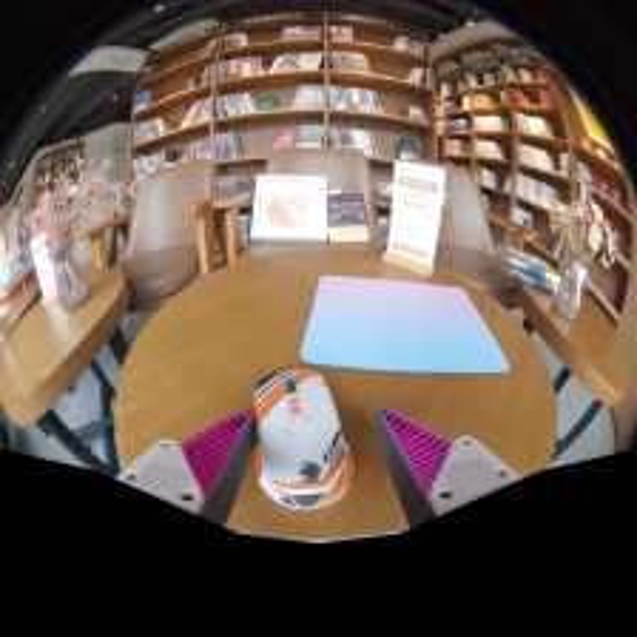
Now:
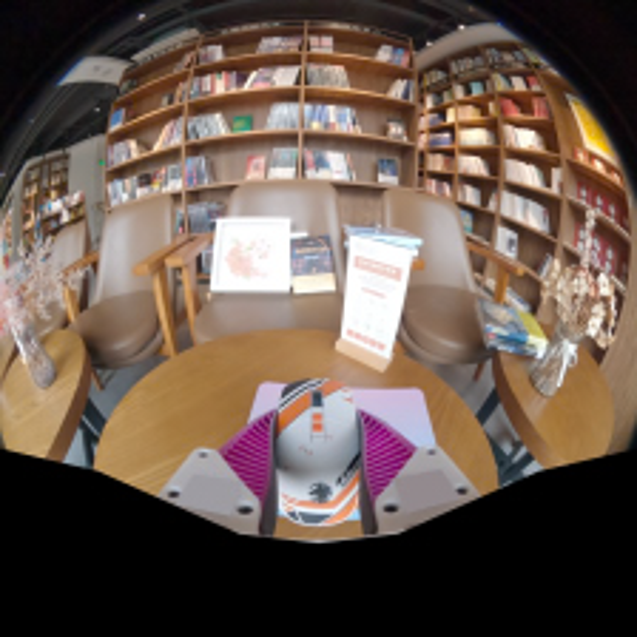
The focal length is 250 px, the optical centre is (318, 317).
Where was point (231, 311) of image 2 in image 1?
[273, 253]
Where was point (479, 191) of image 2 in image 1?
[495, 175]
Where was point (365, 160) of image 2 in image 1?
[387, 139]
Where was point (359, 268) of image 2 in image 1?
[404, 186]
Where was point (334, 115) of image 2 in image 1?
[357, 97]
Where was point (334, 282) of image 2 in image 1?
[367, 233]
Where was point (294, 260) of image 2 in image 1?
[330, 213]
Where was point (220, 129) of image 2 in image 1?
[248, 107]
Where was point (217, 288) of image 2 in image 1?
[257, 235]
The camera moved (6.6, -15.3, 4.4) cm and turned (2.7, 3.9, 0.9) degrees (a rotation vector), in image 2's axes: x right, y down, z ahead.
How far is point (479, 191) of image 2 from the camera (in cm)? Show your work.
In image 1: (495, 175)
Lens distortion: too large to triangulate
Depth ≈ 205.9 cm
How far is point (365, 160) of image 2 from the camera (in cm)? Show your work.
In image 1: (387, 139)
Lens distortion: too large to triangulate
Depth ≈ 170.9 cm
